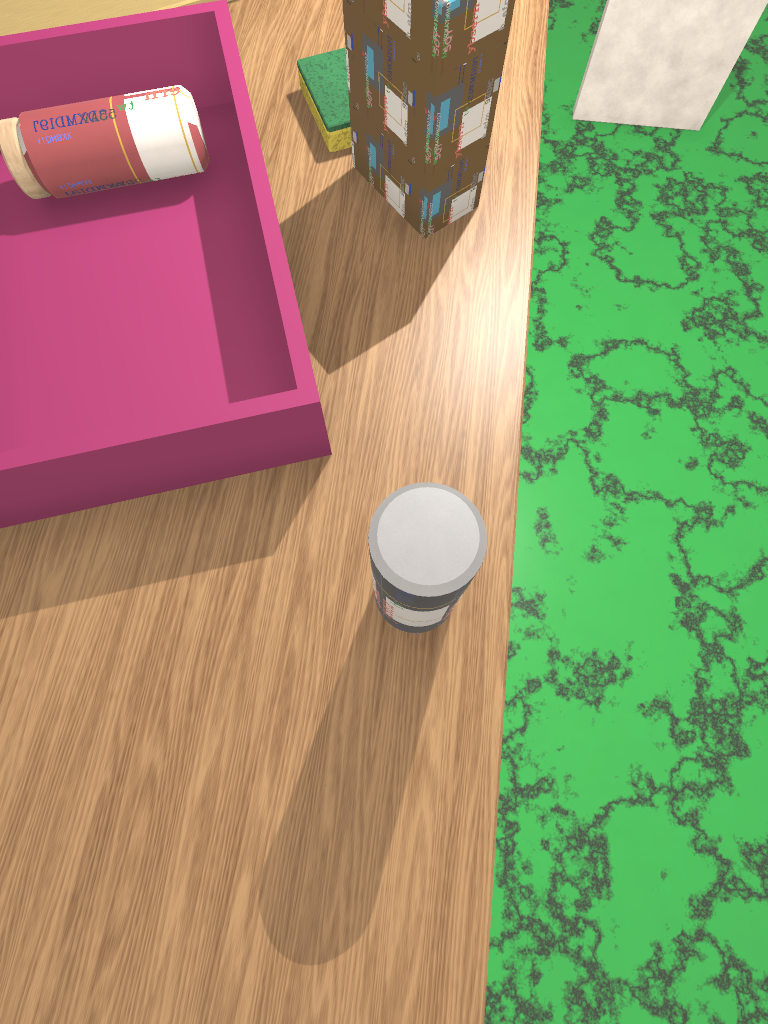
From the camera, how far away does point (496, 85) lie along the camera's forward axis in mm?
388

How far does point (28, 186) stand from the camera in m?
0.454

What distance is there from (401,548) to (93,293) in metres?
0.369

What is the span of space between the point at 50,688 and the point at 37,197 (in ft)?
1.295

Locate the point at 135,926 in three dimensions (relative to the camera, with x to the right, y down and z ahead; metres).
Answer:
(-0.138, 0.231, 0.317)

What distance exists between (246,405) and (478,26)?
267 mm

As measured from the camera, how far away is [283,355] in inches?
17.09

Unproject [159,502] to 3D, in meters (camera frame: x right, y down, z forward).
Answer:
(-0.157, -0.007, 0.399)

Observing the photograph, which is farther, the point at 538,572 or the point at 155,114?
the point at 538,572

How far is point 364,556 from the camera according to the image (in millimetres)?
385

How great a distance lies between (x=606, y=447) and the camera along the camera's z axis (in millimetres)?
1247

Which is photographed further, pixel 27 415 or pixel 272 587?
pixel 27 415

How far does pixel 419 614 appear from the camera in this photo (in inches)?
11.50

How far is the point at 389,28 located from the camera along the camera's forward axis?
14.21 inches

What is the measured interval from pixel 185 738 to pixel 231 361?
0.267 meters

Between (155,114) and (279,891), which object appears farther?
(155,114)

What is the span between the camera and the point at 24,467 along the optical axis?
0.329 metres

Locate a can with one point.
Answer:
(424, 554)
